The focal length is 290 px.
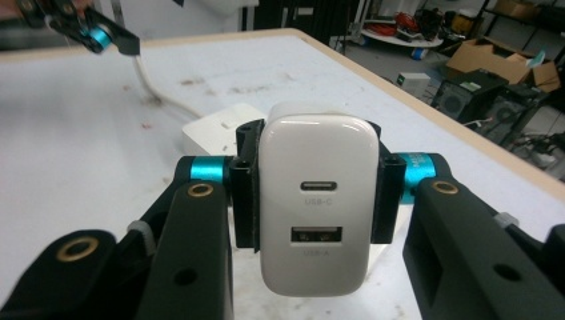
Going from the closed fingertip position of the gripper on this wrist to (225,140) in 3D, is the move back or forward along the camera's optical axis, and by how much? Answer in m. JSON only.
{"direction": "forward", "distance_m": 0.169}

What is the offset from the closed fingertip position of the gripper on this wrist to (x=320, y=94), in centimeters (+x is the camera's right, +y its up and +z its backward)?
(5.0, 10.9, -32.7)

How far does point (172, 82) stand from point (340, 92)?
0.822ft

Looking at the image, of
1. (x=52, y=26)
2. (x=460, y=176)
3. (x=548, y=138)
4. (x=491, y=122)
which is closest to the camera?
(x=52, y=26)

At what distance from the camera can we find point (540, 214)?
0.297 m

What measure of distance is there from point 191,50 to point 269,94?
19.1 centimetres

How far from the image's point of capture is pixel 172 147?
1.013 feet

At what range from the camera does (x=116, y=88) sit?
382mm

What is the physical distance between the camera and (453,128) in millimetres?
412

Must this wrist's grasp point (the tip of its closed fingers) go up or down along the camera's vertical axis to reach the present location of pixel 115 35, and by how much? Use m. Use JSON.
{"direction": "up", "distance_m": 0.102}

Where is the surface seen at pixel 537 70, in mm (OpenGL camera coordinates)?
(1587, 561, -1778)

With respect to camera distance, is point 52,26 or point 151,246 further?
point 52,26

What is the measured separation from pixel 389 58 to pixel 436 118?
89.95 inches

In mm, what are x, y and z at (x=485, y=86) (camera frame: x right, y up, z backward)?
(963, 352, -1352)

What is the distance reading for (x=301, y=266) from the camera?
0.089 meters

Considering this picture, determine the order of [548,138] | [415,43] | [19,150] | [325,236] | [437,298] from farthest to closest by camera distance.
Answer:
[415,43] → [548,138] → [19,150] → [325,236] → [437,298]

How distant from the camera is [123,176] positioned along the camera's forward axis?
0.885 ft

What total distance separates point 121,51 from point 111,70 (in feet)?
0.766

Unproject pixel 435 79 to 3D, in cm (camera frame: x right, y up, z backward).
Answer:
(115.2, 60.9, -215.5)

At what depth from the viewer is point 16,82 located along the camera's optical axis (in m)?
0.363

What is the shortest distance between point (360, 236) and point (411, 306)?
0.534 ft

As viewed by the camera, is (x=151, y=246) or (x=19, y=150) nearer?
(x=151, y=246)

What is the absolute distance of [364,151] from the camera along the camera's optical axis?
0.080m

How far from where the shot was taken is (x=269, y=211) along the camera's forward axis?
0.281 feet

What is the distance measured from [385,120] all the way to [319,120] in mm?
354

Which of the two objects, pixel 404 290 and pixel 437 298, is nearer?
pixel 437 298

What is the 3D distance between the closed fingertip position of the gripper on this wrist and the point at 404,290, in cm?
16.1
